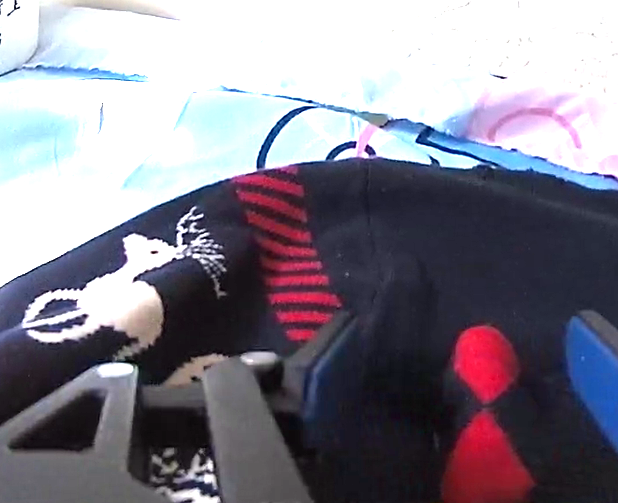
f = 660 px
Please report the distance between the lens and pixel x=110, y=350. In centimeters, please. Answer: 15.5
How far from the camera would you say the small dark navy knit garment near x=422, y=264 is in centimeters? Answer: 20.7
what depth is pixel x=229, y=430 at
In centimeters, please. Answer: 8.5
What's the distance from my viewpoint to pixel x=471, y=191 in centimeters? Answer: 22.6
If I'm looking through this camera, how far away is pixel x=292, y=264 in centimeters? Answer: 21.2
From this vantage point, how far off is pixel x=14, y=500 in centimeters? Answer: 6.9
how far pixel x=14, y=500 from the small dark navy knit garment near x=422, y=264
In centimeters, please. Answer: 15.8
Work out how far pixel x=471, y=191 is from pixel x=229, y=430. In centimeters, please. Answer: 16.3
